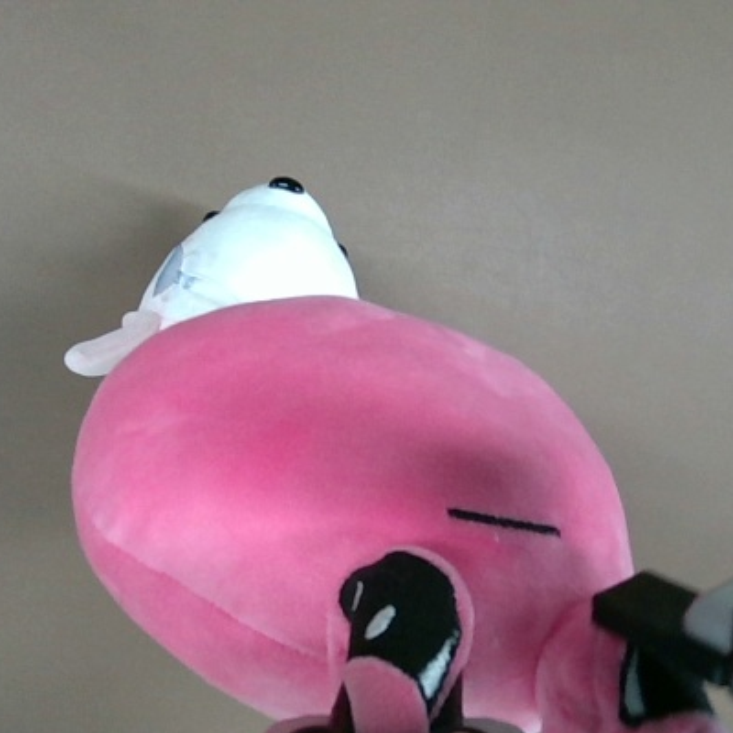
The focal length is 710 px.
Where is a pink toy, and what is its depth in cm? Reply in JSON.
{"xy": [330, 495], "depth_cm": 17.8}
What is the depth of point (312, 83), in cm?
44.4
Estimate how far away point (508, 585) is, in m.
0.173
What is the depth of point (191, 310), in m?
0.302
